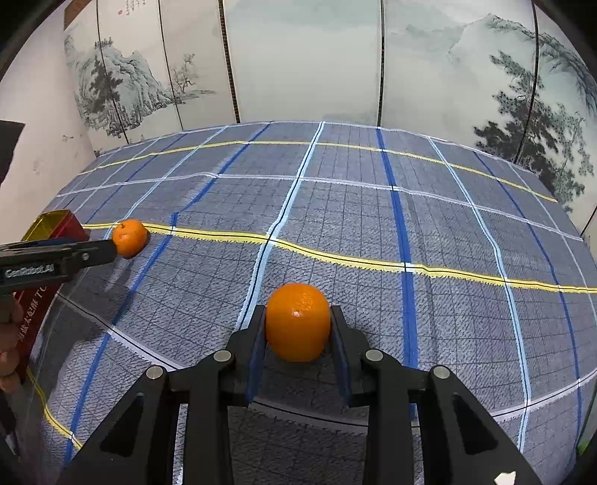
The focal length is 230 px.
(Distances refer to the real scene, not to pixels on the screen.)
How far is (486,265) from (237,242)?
0.213 metres

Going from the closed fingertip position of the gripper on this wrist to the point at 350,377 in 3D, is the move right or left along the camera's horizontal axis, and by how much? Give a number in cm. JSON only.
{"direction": "right", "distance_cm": 1.7}

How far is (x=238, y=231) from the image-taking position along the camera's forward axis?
0.188m

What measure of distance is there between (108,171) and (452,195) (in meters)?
0.643

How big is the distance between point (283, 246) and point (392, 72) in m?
0.682

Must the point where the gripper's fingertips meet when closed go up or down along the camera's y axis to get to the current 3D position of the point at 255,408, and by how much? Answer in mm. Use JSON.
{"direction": "down", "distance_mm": 45}

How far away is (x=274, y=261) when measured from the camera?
16.4 centimetres

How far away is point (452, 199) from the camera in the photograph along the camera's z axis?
208 millimetres

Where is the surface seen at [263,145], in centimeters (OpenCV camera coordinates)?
(-5.1, -16.4, 31.9)

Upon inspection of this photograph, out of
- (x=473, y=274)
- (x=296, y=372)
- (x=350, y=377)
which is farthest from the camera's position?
(x=473, y=274)

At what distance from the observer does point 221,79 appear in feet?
2.043

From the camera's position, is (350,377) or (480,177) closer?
(350,377)

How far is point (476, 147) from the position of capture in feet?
1.630

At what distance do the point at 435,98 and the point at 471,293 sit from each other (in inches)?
26.15

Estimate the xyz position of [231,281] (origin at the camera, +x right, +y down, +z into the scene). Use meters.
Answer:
(-0.045, 0.020, 0.155)

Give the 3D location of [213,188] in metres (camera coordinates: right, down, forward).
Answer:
(-0.096, -0.074, 0.243)

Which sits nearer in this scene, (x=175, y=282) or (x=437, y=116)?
(x=175, y=282)

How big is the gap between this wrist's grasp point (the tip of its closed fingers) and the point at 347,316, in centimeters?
3.0

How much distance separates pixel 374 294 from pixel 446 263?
69mm

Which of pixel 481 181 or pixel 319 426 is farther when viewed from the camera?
pixel 481 181

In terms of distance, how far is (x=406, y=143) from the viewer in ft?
1.022

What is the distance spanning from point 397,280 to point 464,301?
5.4 cm

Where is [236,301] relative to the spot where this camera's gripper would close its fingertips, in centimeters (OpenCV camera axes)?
(-4.0, -0.5, 1.5)

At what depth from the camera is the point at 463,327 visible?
0.376ft

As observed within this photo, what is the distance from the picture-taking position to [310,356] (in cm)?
10.2

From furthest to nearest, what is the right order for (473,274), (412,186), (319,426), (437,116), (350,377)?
(437,116)
(412,186)
(473,274)
(319,426)
(350,377)

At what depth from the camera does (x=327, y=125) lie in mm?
370
